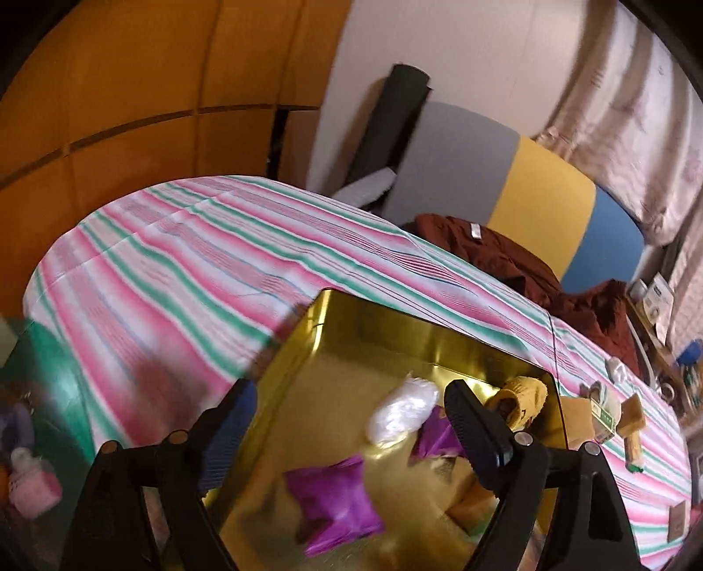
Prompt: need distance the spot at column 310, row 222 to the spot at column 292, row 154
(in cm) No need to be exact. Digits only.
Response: 82

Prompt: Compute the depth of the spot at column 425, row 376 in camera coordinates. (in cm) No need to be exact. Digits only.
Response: 26

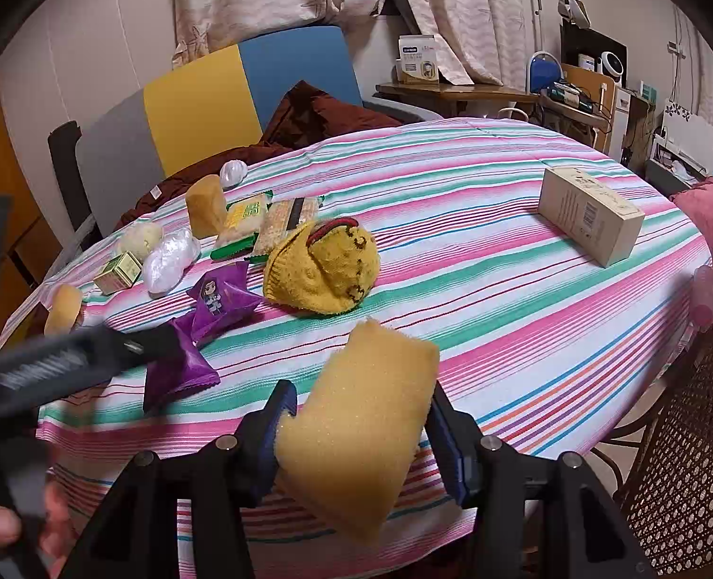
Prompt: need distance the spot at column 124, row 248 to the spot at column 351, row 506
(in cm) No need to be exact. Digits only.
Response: 36

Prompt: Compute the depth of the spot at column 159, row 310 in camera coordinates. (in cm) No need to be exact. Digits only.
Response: 22

